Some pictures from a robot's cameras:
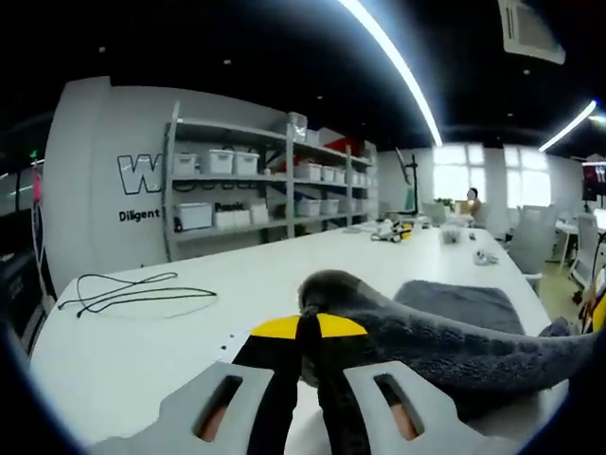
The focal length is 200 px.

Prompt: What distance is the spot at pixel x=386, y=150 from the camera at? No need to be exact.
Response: ~554 centimetres

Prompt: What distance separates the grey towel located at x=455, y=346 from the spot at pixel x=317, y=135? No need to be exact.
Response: ~335 centimetres

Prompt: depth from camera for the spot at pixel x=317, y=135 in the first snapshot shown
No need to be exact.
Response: ~305 centimetres

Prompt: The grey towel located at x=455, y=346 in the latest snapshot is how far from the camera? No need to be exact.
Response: ~7 centimetres

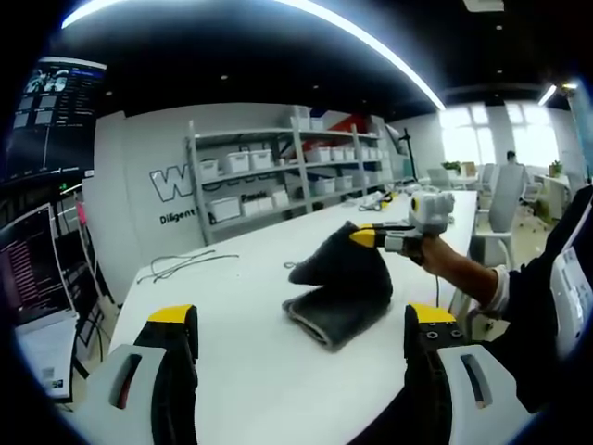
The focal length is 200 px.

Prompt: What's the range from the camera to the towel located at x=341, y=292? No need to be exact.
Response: ~40 centimetres

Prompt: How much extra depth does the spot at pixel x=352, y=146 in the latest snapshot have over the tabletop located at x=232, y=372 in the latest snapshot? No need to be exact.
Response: ~404 centimetres

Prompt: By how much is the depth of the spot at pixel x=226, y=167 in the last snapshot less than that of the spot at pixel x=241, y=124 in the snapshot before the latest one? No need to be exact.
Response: 34 centimetres

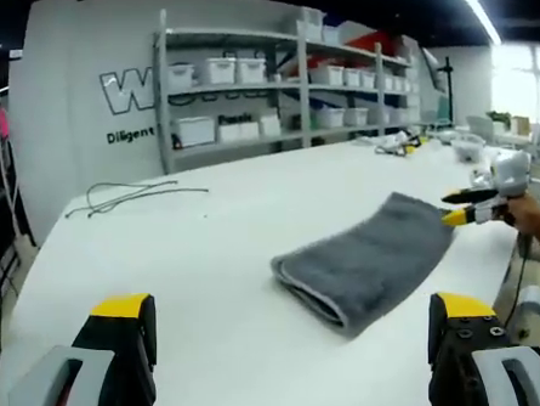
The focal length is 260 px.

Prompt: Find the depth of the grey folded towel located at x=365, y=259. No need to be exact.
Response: ~35 centimetres

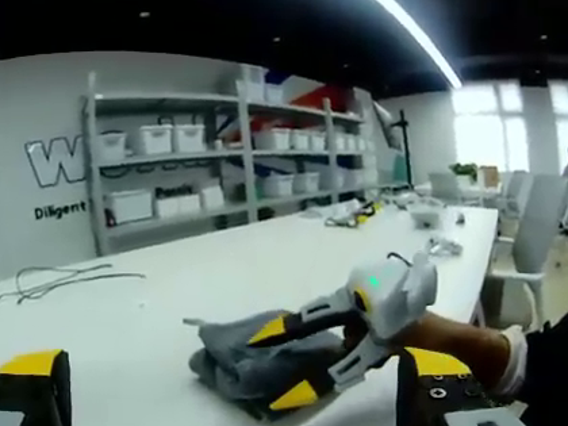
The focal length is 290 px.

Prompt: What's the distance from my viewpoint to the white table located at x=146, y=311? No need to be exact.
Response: ~56 centimetres

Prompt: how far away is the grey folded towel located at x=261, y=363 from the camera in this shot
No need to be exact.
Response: ~29 centimetres

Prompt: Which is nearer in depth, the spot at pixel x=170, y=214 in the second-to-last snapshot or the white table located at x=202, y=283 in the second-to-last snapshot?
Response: The white table located at x=202, y=283 in the second-to-last snapshot

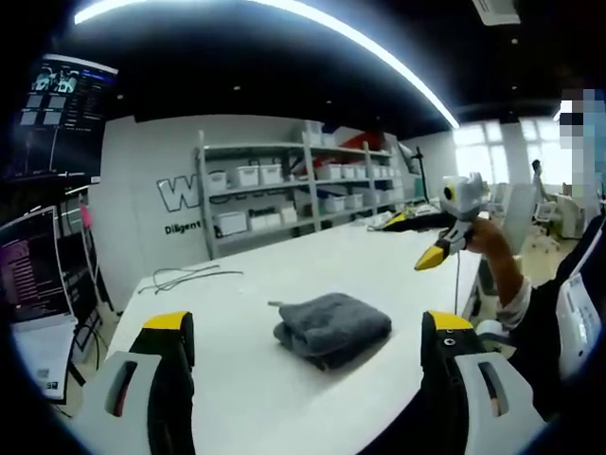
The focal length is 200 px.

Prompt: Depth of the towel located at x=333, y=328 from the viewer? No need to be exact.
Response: ~30 centimetres

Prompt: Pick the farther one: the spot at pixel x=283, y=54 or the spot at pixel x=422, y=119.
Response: The spot at pixel x=422, y=119

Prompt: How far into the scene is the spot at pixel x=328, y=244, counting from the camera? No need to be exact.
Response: ~114 centimetres

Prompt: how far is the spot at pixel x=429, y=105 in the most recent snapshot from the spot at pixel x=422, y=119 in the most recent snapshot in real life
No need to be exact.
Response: ~82 centimetres

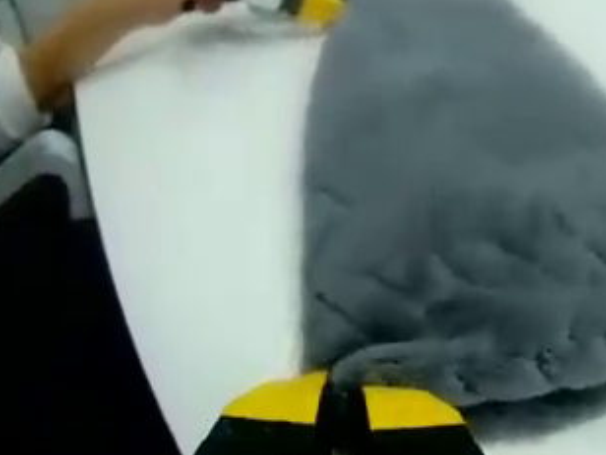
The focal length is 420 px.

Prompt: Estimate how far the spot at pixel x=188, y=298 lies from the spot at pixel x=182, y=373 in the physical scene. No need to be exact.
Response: ~4 centimetres

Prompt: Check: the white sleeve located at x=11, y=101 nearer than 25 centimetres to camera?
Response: No

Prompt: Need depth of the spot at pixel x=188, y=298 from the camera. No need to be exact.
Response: ~18 centimetres

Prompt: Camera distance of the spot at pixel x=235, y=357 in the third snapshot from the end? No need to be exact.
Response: ~31 centimetres

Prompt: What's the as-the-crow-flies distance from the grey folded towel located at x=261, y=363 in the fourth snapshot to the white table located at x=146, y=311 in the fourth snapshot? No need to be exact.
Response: ~39 centimetres

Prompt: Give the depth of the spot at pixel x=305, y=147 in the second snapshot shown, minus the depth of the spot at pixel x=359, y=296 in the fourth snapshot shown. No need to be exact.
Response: 344 centimetres

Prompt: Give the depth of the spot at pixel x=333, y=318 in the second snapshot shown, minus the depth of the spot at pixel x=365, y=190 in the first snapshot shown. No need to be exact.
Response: -450 centimetres

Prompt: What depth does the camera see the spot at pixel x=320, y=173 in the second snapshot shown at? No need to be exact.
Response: ~395 centimetres

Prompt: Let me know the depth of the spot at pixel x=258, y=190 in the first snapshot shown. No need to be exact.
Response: ~295 centimetres

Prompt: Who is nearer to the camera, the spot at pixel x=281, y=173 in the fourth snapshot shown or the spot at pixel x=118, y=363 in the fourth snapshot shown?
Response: The spot at pixel x=118, y=363 in the fourth snapshot shown

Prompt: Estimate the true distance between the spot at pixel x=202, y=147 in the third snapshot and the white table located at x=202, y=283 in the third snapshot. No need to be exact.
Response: ~213 centimetres

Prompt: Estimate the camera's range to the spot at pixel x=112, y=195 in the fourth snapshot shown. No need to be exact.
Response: ~216 centimetres

